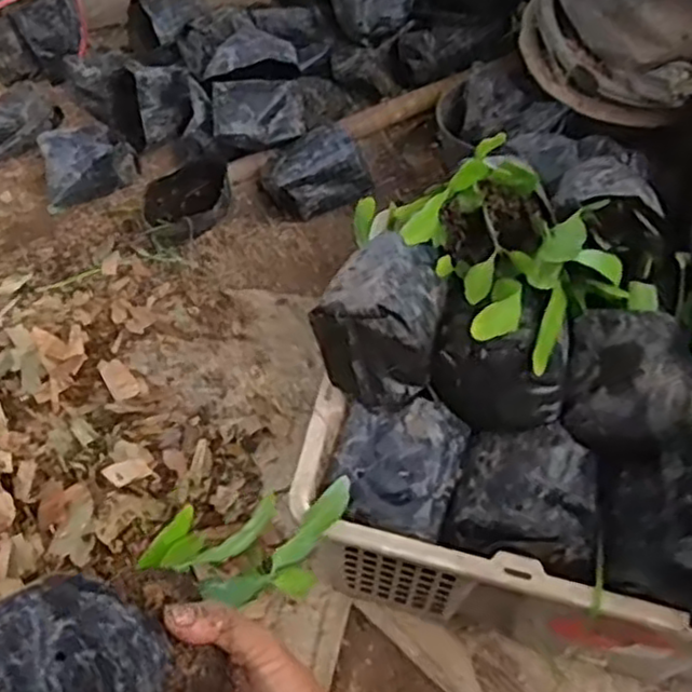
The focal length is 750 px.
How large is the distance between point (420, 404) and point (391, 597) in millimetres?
181

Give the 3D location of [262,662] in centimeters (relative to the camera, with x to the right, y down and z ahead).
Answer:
(-4.9, 17.2, 42.3)

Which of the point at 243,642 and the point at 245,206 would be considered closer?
the point at 243,642

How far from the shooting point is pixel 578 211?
60.5cm

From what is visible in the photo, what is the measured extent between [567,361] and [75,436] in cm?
44.6

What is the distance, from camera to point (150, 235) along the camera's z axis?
0.889 metres

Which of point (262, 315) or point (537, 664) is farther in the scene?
point (262, 315)

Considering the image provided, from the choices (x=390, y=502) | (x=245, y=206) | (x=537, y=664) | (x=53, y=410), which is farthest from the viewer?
(x=245, y=206)

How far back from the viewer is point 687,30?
0.762 m

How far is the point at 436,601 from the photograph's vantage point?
63.1cm

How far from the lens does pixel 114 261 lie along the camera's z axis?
86.1cm

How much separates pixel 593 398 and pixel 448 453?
0.108 metres

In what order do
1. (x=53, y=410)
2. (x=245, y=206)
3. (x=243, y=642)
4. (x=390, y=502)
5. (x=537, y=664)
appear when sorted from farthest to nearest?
(x=245, y=206) > (x=53, y=410) > (x=537, y=664) > (x=390, y=502) > (x=243, y=642)

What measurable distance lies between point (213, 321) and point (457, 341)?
34.8 cm

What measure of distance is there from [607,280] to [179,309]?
45.8cm

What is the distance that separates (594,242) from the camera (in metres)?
0.620

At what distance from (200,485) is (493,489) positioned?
0.973 feet

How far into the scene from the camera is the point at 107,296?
0.831 m

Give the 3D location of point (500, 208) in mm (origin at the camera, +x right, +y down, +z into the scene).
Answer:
(117, -110, 607)

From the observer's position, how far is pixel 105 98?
3.163 ft

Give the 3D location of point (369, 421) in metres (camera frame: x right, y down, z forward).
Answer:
(0.014, 0.055, 0.577)

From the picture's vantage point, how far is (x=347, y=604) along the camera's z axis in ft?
2.186

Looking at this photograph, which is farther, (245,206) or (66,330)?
(245,206)
